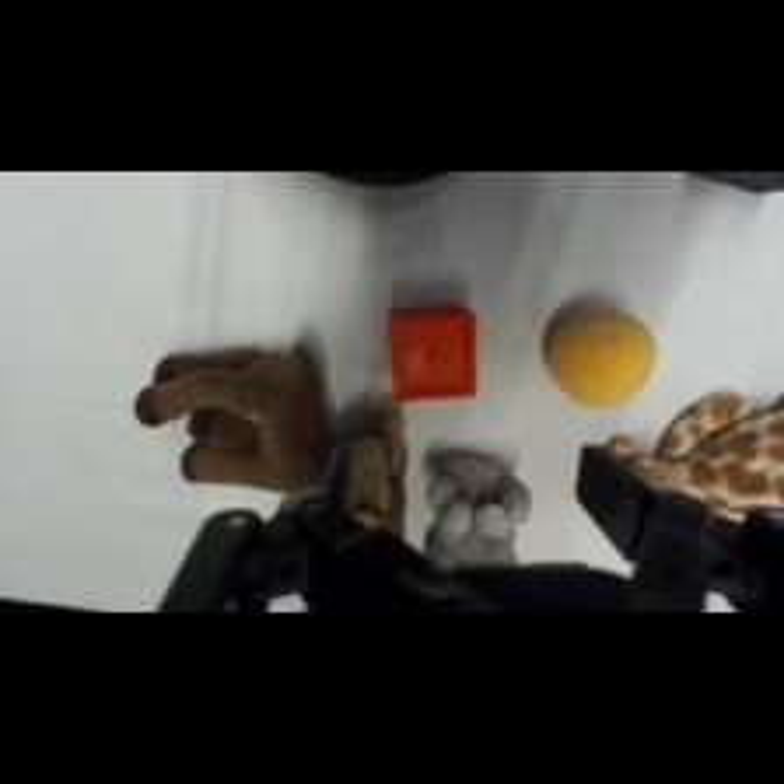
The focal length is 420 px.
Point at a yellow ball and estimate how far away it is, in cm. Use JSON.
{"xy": [600, 362], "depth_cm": 27.9}
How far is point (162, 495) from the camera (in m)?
0.377
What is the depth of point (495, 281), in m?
0.317
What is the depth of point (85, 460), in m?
0.366
